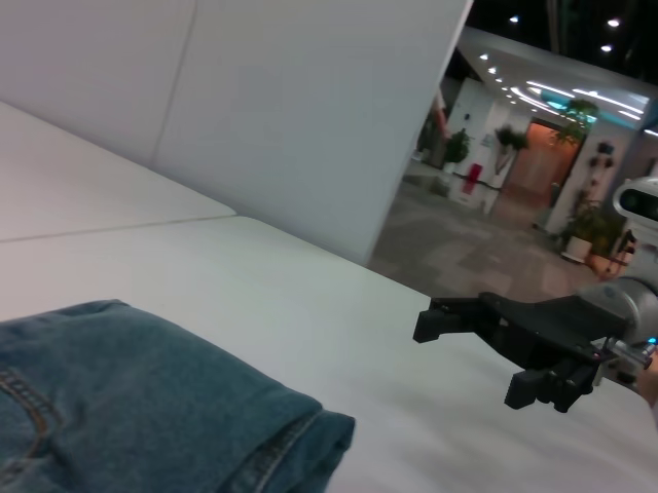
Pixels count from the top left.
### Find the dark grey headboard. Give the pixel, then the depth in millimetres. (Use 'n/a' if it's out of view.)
n/a

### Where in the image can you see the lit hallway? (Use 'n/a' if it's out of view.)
(x=536, y=175)

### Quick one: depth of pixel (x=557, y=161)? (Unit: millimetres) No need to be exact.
roughly 5505 millimetres

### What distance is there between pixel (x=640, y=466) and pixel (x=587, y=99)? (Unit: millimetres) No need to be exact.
roughly 5389 millimetres

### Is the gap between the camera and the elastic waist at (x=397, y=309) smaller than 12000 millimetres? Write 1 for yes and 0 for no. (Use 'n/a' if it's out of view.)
n/a

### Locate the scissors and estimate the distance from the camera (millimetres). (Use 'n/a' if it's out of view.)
n/a

